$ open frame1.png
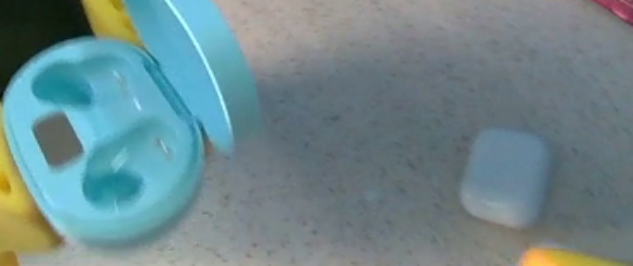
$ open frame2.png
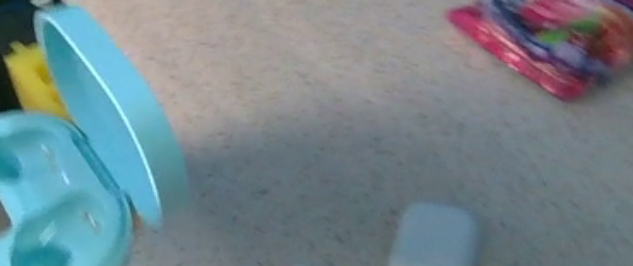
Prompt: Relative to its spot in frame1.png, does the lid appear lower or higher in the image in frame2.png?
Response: lower

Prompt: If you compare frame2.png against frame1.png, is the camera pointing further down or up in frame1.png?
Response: down

